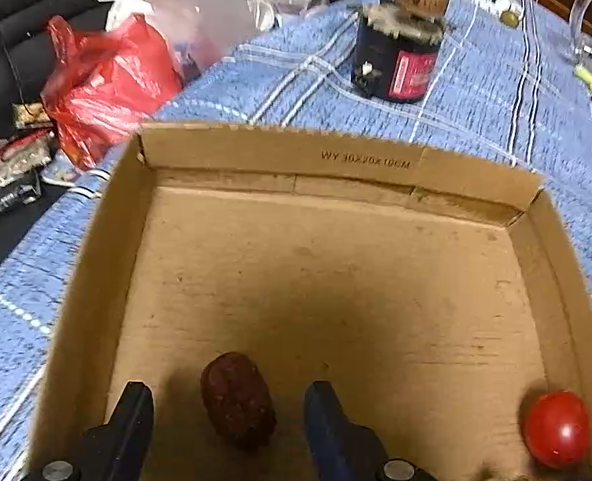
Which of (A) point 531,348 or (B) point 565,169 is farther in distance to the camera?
(B) point 565,169

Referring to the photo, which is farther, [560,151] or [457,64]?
[457,64]

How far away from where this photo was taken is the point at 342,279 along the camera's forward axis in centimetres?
17.3

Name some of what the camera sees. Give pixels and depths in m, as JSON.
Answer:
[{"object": "dark red date", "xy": [237, 408], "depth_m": 0.118}, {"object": "black jar", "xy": [401, 57], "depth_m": 0.239}, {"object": "open cardboard box", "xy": [575, 277], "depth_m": 0.160}, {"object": "red bag", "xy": [108, 82], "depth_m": 0.530}]

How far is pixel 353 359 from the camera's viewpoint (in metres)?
0.15

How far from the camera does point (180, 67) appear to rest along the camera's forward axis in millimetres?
620

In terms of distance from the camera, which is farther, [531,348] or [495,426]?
[531,348]

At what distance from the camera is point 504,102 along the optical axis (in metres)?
0.29

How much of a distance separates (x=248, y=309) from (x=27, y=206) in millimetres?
616

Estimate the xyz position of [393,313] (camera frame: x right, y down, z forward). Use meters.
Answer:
(0.041, 0.030, 0.167)

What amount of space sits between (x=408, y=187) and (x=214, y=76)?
0.509ft

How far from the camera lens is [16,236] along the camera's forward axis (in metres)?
0.55

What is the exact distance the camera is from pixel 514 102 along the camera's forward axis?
29.3 cm

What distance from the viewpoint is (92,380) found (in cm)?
12.0

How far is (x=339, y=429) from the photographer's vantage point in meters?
0.09

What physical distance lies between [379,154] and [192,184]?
3.43 inches

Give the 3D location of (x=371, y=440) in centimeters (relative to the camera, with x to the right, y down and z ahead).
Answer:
(1.9, 4.6, 8.8)

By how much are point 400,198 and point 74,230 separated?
0.513 feet
